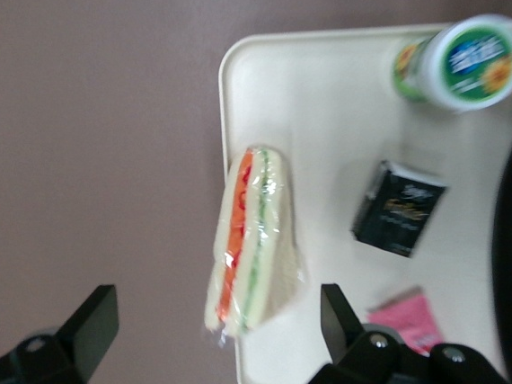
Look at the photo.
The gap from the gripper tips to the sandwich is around 5 inches.
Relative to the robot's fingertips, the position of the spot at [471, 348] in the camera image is lower.
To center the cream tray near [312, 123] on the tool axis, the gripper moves 3 inches to the right and 3 inches up.
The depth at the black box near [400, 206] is 11 inches.
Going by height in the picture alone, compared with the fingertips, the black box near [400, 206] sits higher.
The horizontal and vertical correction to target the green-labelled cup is 6 inches to the right and 4 inches up.
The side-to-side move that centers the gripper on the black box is 6 inches to the right.
